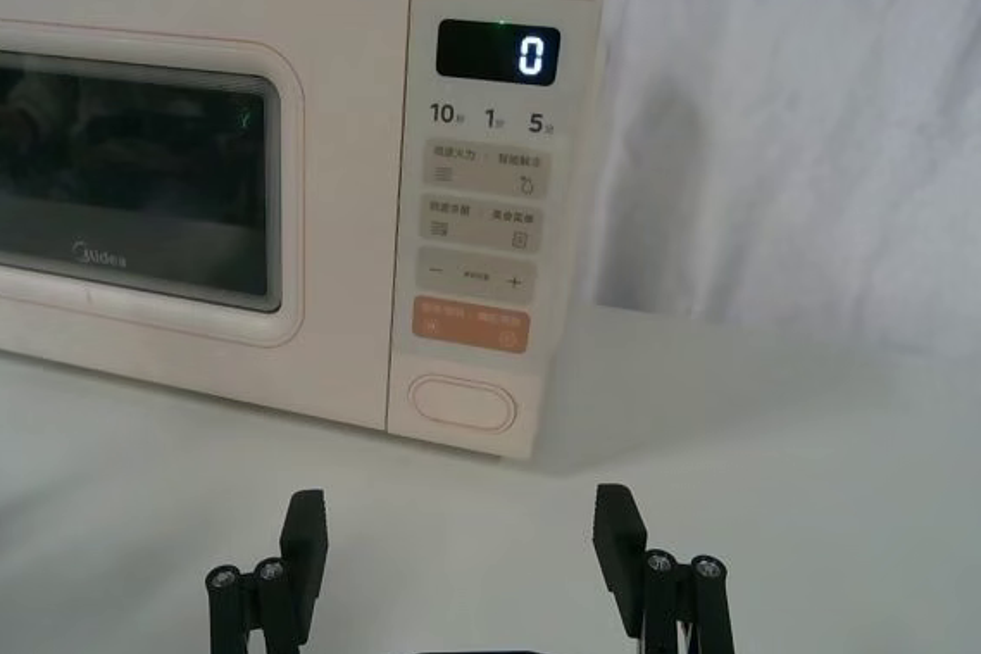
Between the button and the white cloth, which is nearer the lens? the button
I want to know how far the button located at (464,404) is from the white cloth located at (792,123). 43.3 centimeters
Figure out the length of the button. 5.6 centimeters
